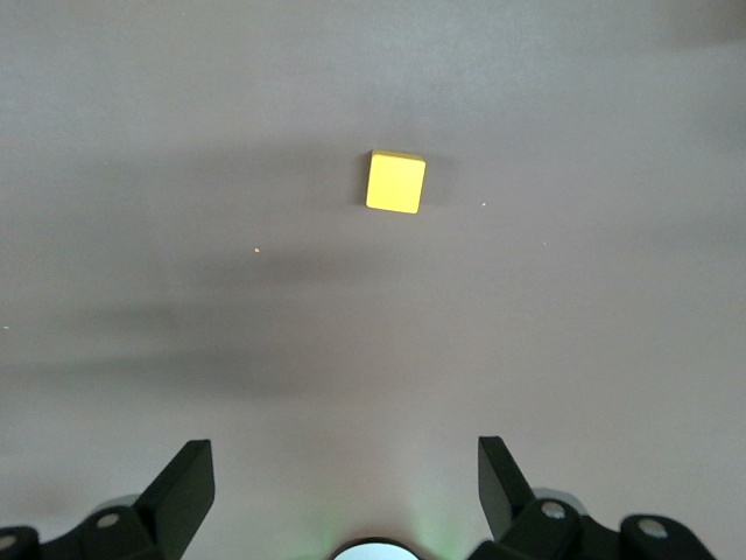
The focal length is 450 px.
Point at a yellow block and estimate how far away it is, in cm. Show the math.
Location: (398, 174)
Endpoints: (392, 210), (399, 153)
Size in the image = √((399 − 392)² + (210 − 153)²) = 57 px
Real size ≈ 5.4 cm
Distance = focal length × real size ÷ size in the image = 450 × 5.4 ÷ 57 = 42.6 cm
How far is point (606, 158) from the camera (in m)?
0.449
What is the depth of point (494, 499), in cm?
12.9
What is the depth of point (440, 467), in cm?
60.3
